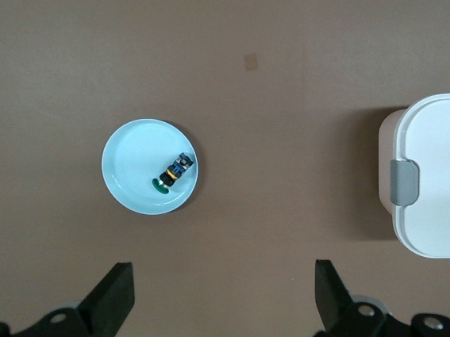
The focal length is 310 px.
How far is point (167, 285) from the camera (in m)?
0.630
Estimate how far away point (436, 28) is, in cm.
53.9
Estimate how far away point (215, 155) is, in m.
0.589
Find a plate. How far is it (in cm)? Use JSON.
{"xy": [132, 158], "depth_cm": 59.3}
